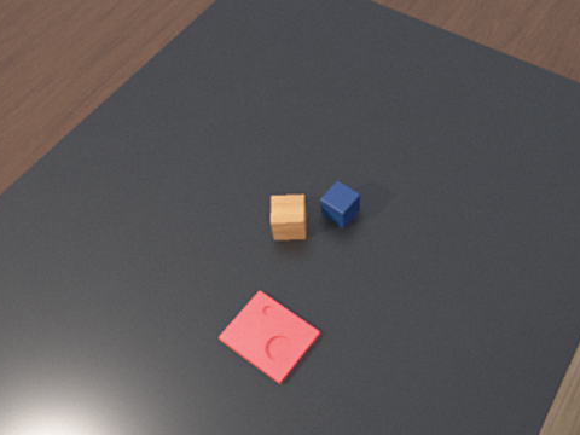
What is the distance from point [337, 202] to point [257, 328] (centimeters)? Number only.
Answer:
25.1
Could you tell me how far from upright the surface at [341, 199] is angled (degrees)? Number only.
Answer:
90
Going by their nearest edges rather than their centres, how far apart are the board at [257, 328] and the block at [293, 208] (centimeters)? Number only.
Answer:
10.4
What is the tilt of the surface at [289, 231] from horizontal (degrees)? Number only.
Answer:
90
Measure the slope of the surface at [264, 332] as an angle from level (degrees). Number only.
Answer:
1
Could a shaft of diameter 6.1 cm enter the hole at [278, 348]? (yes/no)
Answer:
no
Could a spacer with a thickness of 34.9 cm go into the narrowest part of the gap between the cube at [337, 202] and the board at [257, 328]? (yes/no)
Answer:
no
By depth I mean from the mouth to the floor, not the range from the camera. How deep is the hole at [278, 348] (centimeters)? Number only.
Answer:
0.6
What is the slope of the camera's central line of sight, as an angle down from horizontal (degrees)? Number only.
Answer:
57
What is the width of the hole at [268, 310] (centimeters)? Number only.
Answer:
1.7
